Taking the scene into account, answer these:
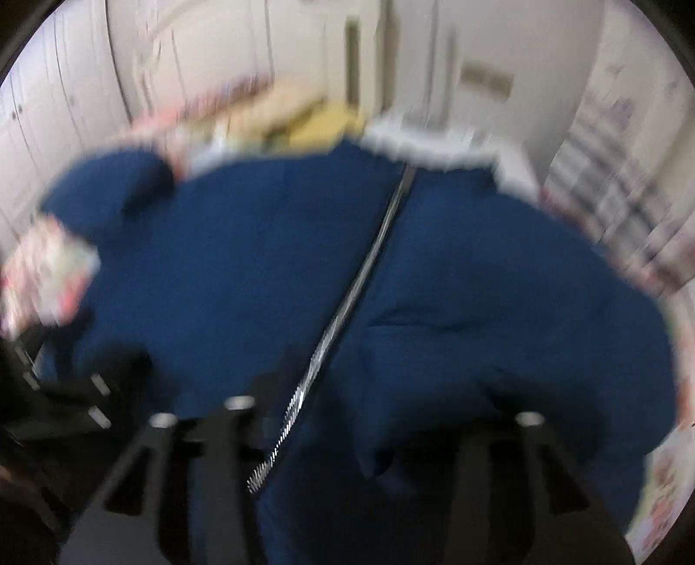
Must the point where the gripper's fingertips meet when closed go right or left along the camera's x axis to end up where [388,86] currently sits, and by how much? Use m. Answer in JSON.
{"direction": "right", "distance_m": 0.149}

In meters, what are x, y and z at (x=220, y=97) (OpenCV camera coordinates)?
(-0.405, -0.611, 0.631)

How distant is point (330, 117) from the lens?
737 millimetres

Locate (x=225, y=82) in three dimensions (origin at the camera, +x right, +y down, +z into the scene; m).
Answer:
(-0.574, -0.971, 0.898)

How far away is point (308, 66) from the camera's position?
29.61 inches

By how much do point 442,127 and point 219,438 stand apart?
2.942 feet

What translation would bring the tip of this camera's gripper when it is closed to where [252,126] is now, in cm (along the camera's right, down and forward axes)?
(-27.3, -49.9, 50.8)

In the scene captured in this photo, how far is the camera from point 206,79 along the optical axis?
2.960ft

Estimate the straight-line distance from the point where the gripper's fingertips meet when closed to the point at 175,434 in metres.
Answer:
0.09

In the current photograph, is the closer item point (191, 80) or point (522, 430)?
point (522, 430)

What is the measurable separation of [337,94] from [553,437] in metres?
1.09

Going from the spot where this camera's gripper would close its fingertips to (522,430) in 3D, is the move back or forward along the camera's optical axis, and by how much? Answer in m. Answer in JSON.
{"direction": "back", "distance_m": 0.069}

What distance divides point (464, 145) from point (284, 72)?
2.511 ft

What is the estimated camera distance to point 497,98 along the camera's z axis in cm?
62.1

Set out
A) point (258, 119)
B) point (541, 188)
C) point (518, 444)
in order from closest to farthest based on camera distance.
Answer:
point (518, 444), point (541, 188), point (258, 119)

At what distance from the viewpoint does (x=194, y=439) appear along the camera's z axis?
2.38 inches

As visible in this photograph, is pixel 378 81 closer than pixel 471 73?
No

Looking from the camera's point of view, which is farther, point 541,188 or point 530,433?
point 541,188

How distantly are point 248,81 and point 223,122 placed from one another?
0.23 metres

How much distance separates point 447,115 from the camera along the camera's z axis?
29.76 inches

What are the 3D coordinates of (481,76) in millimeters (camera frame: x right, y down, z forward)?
(443, -688, 586)

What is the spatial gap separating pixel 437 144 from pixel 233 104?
2.136 feet

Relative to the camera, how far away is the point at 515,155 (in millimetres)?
604

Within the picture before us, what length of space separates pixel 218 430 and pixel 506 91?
1.03 m

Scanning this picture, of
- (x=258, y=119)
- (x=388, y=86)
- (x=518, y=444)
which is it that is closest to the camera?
(x=518, y=444)

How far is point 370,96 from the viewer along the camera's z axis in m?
0.78

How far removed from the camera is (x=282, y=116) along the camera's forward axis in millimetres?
690
